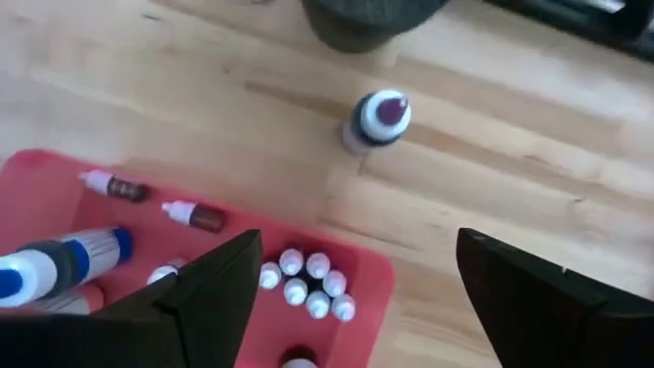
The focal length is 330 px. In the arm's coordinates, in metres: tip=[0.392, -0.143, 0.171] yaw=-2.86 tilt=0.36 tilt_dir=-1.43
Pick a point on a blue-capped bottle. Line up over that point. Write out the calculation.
Blue-capped bottle: at (51, 266)
Where the gripper would land: (334, 206)
Error right in the picture ≈ -0.162 m
Error up in the picture ≈ -0.027 m
Picture right, in the arm's axes = (cos(yaw), sin(yaw)) = (cos(-2.86), sin(-2.86)) = (-0.961, -0.278)
Picture up, in the arm's axes = (-sin(yaw), cos(yaw)) = (0.278, -0.961)
Move = error right × picture right + error up × picture up = -0.162 × (-0.961, -0.278) + (-0.027) × (0.278, -0.961) = (0.148, 0.071) m
Target = tip + move = (0.392, -0.143) + (0.148, 0.071) = (0.540, -0.072) m
Length of the move = √(0.148² + 0.071²) = 0.164 m
Lined up before the move (within 0.02 m)? 0.164 ≥ 0.02, so no
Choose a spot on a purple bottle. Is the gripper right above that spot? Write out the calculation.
Purple bottle: at (375, 126)
Where the gripper would land: (334, 206)
Error right in the picture ≈ 0.018 m
Error up in the picture ≈ 0.053 m
Picture right, in the arm's axes = (cos(yaw), sin(yaw)) = (cos(-2.86), sin(-2.86)) = (-0.961, -0.278)
Picture up, in the arm's axes = (-sin(yaw), cos(yaw)) = (0.278, -0.961)
Move = error right × picture right + error up × picture up = 0.018 × (-0.961, -0.278) + 0.053 × (0.278, -0.961) = (-0.003, -0.056) m
Target = tip + move = (0.392, -0.143) + (-0.003, -0.056) = (0.389, -0.199) m
Length of the move = √((-0.003)² + (-0.056)²) = 0.056 m
Lined up (within 0.02 m)? 0.056 ≥ 0.02, so no
